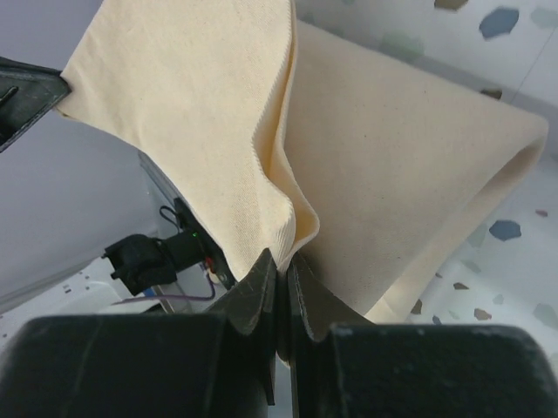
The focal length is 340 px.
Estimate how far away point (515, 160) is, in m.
0.152
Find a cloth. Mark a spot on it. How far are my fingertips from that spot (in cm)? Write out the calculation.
Where the fingertips would meet: pixel (282, 255), depth ≈ 14.9 cm
Cloth: pixel (161, 82), depth ≈ 22.0 cm
Forward = object depth − fingertip depth = 22.0 − 14.9 = 7.1 cm
Right of the fingertips ≈ -7.9 cm
Down from the fingertips ≈ -10.3 cm
Straight-line distance = √(forward² + right² + down²) = √(7.1² + (-7.9)² + (-10.3)²) = 14.8 cm
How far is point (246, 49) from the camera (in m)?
0.163
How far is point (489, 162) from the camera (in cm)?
13.9
